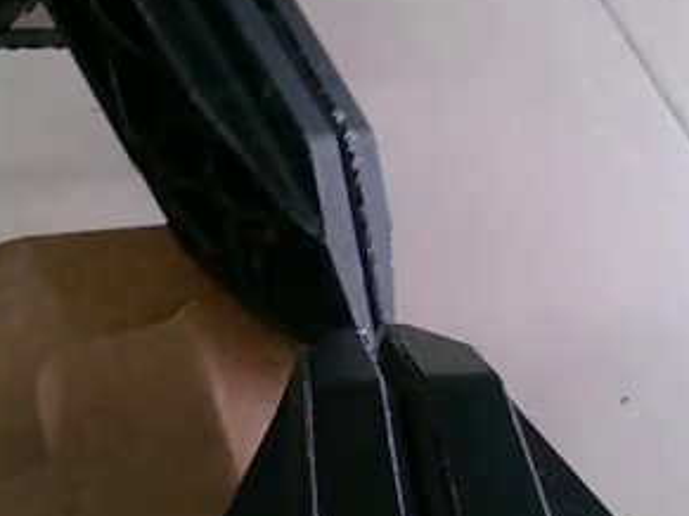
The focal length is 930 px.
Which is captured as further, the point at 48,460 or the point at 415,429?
the point at 48,460

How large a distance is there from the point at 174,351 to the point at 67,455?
19 millimetres

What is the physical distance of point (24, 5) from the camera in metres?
0.14

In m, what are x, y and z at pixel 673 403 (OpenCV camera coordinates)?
(0.077, 0.034, 0.220)

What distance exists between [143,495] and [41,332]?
0.03 metres

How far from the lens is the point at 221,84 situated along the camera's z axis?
0.401 feet

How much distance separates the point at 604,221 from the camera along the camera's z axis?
25.5cm

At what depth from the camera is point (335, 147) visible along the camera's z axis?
4.88 inches

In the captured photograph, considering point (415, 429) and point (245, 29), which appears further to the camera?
point (245, 29)

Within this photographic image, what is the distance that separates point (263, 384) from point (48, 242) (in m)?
0.04

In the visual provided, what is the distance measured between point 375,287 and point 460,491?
59 mm

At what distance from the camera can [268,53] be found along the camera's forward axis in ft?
0.41

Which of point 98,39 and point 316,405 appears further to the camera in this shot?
point 98,39

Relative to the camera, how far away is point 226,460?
0.11 metres

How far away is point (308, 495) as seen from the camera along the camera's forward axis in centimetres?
6.7

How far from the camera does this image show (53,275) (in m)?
0.12

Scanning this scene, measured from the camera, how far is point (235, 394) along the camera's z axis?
116mm

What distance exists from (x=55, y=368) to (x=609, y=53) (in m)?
0.24

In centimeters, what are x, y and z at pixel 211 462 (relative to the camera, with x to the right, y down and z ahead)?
(-1.6, 2.5, 11.0)

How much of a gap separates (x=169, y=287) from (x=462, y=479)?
68 millimetres

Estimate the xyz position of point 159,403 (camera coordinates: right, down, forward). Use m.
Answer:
(-0.023, 0.018, 0.115)
